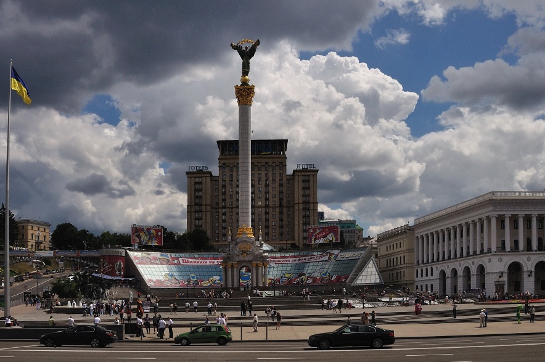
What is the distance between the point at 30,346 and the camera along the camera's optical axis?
42377 mm

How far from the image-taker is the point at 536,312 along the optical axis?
6400cm

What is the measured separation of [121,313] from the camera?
202 feet

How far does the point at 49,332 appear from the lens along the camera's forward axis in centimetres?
4719

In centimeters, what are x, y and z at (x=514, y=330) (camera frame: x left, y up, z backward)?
(-1697, -1047, -4857)

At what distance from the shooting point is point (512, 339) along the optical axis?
41.8 meters

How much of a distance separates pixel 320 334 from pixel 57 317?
3987 cm

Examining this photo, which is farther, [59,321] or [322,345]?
[59,321]

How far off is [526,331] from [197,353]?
922 inches

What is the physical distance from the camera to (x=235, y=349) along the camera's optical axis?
39.5m

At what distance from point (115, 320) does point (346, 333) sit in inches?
966

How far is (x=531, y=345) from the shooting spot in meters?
36.7

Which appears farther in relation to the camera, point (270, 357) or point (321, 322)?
point (321, 322)

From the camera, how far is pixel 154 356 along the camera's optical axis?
3544cm

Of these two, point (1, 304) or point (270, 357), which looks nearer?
point (270, 357)

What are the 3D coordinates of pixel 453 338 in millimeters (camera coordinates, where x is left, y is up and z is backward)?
(-11440, -9978, -44004)

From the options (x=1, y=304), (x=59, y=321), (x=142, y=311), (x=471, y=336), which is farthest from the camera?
(x=1, y=304)

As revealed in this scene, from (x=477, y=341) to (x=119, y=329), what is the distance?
23166mm

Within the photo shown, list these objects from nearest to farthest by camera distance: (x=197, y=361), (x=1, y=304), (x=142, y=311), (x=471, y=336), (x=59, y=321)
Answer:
(x=197, y=361)
(x=471, y=336)
(x=142, y=311)
(x=59, y=321)
(x=1, y=304)

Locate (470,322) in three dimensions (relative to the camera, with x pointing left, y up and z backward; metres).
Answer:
(-16.60, -11.83, -58.19)

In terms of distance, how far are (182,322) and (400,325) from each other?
794 inches

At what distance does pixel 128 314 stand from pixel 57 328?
12825 mm

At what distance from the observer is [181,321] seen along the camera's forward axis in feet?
214
